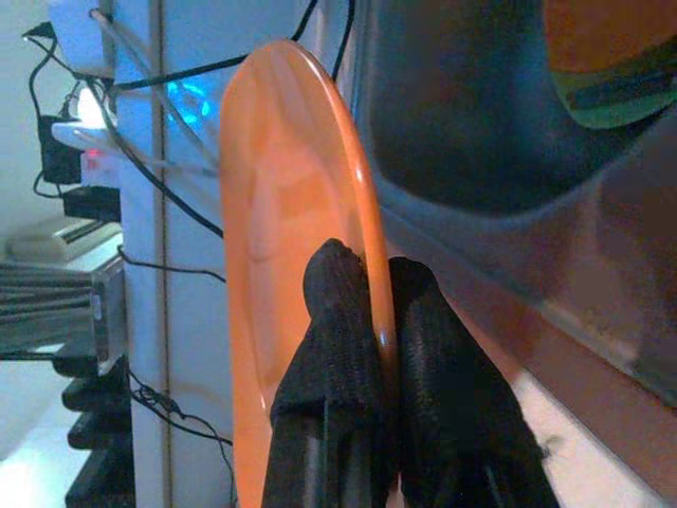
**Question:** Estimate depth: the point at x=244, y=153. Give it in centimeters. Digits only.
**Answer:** 20.4

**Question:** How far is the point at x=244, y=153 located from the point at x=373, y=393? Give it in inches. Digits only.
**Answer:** 6.6

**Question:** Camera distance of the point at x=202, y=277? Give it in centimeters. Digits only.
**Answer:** 49.2

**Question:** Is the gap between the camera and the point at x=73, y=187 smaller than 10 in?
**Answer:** nope

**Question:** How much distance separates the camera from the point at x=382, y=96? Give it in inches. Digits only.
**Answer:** 15.0

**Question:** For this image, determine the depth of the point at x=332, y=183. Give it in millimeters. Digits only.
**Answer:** 130

